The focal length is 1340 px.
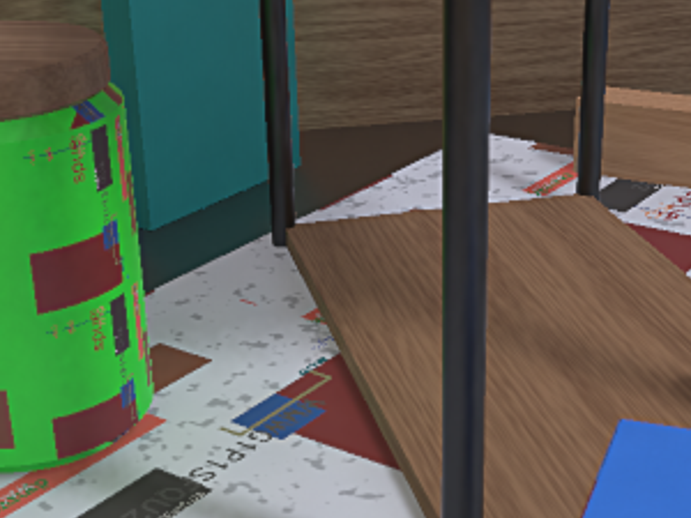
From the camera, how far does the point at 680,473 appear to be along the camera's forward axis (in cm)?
30.3

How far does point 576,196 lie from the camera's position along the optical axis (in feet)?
2.18

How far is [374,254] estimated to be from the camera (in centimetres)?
60.3

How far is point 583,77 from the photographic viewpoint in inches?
25.44

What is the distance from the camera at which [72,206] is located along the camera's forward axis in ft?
1.40

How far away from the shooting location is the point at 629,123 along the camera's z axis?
0.70m

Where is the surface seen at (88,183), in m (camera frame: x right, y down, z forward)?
(-0.082, -0.024, 0.428)

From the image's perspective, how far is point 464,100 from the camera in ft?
1.07

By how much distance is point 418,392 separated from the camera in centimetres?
48.0

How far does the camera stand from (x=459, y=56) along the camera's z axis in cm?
32.2
